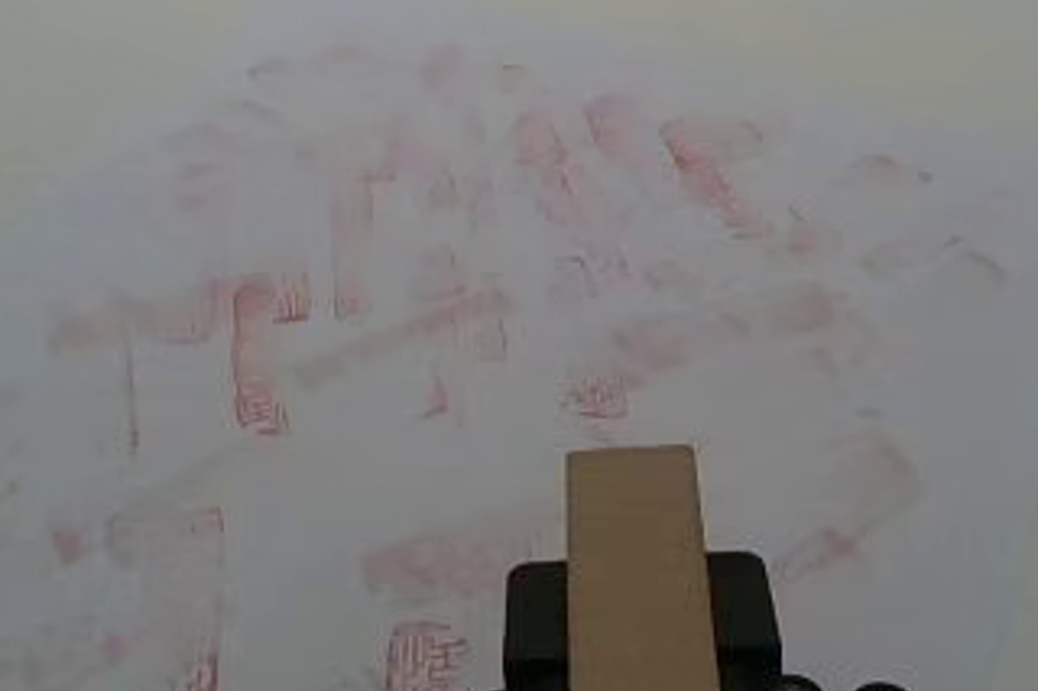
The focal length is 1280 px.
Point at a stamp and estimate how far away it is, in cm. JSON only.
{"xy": [640, 601], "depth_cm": 15.9}
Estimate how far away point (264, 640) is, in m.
0.196
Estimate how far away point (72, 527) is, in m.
0.211
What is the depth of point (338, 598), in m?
0.202
